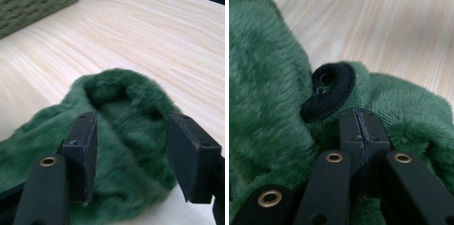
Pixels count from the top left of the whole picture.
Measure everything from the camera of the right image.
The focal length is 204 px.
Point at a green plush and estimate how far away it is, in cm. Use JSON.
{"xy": [234, 116], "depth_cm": 8.8}
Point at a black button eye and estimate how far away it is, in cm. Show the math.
Position in the image: (329, 91)
Edges: (319, 119), (339, 63)
Span in pixels = sqrt((339 - 319)**2 + (119 - 63)**2) = 59 px
Real span ~ 2.8 cm
Distance from the camera = focal length * real span / span in pixels = 204 * 2.8 / 59 = 9.7 cm
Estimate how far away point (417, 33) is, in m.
0.20
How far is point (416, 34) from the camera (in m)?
0.20
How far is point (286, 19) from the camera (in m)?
0.19
